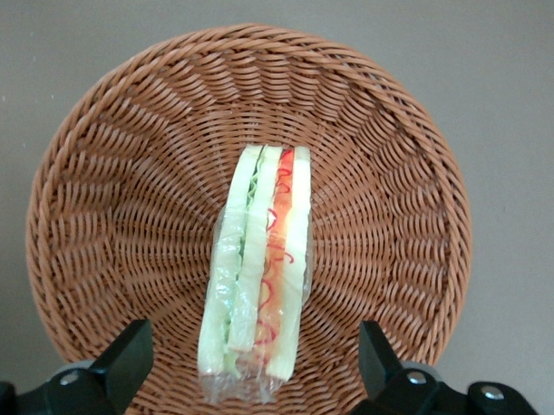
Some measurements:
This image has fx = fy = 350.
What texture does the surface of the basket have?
It has a woven wicker texture.

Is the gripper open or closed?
Open

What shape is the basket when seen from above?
The basket is round.

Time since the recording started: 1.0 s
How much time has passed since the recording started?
1.0 s

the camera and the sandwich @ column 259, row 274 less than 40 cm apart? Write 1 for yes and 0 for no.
1

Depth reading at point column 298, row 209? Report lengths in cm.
21.1

